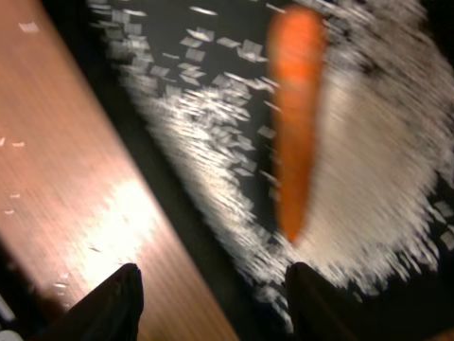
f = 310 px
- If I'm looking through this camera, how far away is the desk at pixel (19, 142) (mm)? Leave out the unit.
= 197
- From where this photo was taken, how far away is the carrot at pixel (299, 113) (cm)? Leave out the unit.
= 18.5
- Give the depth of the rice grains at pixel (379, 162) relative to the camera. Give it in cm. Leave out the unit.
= 18.5
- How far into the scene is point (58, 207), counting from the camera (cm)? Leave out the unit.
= 20.1
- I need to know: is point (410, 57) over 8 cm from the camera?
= yep
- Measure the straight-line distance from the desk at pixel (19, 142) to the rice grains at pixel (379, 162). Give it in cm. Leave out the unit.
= 22.9
